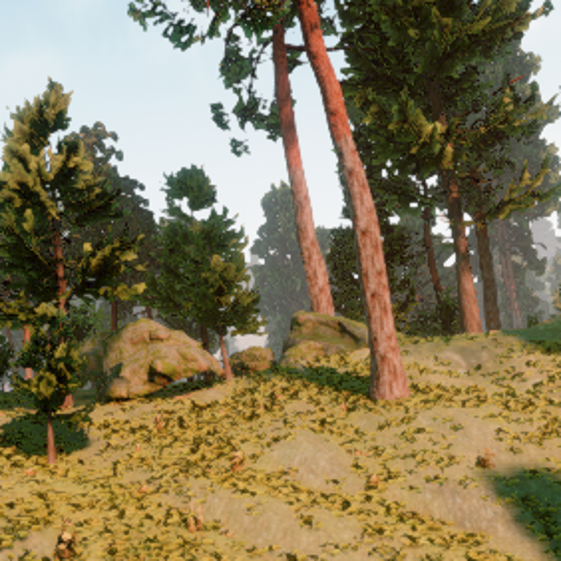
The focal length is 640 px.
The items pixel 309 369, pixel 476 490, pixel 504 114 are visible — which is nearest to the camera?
pixel 476 490

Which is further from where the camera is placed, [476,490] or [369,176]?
[369,176]

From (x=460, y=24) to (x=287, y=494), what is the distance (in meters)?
39.8

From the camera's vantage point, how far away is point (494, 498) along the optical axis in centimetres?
2156

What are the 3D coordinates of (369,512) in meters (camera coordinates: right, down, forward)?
(2.69, 7.43, 20.27)

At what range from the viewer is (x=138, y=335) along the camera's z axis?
112 ft

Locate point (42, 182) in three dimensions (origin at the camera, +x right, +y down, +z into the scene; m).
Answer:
(-12.01, -4.85, 30.94)

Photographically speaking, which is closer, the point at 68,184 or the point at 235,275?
the point at 68,184

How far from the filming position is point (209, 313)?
139ft

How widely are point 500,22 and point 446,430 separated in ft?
125

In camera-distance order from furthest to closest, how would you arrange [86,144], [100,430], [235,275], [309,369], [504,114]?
[86,144]
[504,114]
[235,275]
[309,369]
[100,430]

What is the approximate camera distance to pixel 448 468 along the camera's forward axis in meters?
22.6

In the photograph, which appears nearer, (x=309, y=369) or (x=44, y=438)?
(x=44, y=438)

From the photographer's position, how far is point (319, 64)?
101 feet

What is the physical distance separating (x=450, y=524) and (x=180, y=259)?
114ft

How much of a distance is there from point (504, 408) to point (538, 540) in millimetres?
8645

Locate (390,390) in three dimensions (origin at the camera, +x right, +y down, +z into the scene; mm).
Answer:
(4622, 4948, 28470)

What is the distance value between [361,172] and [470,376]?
11.9 metres

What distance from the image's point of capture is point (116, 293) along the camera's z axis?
2802 cm

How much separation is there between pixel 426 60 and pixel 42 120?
1232 inches

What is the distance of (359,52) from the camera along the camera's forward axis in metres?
54.5

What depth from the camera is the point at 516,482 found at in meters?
22.4

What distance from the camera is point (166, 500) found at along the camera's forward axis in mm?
19821
